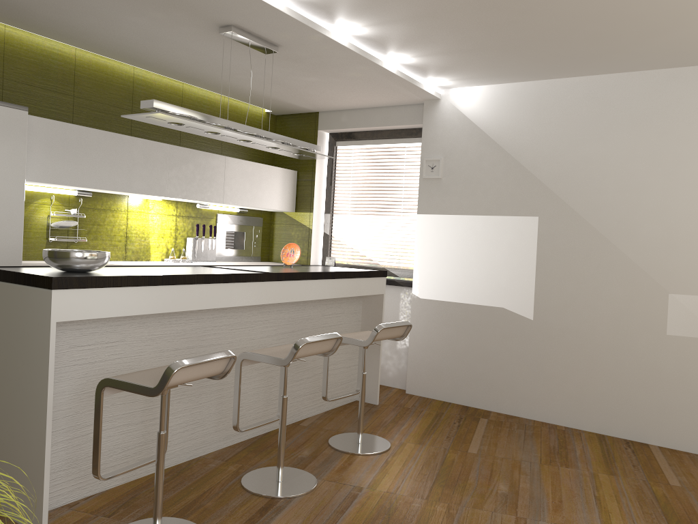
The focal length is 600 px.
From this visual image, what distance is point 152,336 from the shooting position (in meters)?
3.32

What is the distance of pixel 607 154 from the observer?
4.62m

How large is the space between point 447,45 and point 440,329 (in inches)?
95.0

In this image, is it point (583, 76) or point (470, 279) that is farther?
point (470, 279)

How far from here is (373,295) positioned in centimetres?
511

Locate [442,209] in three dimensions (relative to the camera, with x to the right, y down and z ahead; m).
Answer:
(0.82, -0.46, 5.36)

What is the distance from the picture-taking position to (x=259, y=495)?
3.18m

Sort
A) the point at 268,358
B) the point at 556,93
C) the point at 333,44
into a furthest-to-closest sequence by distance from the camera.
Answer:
the point at 556,93 > the point at 333,44 > the point at 268,358

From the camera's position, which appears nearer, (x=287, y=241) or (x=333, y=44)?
(x=333, y=44)

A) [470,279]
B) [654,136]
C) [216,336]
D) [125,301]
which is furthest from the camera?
[470,279]

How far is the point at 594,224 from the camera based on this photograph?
15.3 feet

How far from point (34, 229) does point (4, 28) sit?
1.38m

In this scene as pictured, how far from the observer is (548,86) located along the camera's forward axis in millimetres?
4860

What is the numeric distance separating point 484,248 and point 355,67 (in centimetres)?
185

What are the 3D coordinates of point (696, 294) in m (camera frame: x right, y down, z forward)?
(2.47, 0.23, 4.30)

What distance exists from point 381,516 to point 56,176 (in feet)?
10.0

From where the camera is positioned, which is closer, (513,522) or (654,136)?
(513,522)

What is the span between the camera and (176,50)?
4.37 meters

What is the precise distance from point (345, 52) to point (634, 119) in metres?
2.22

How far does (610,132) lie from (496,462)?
8.54ft

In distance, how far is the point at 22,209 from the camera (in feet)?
12.5

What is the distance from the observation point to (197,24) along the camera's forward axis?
380cm

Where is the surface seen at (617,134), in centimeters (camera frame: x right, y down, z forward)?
(204, -97, 458)
